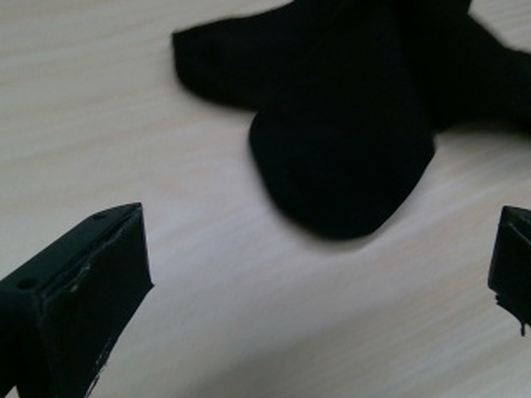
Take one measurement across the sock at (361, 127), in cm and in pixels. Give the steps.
Physical size ≈ 9.2 cm
Edge pixels: (291, 74), (421, 173)
Size in pixels = √((421 − 291)² + (173 − 74)²) = 163 px
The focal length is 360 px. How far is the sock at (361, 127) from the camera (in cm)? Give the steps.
Distance from the camera = focal length × physical size ÷ size in pixels = 360 × 9.2 ÷ 163 = 20.3 cm
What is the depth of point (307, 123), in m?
0.194
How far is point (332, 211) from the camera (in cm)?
16.8
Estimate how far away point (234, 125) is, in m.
0.192
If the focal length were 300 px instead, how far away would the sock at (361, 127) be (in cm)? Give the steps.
Distance from the camera = focal length × physical size ÷ size in pixels = 300 × 9.2 ÷ 163 = 16.9 cm
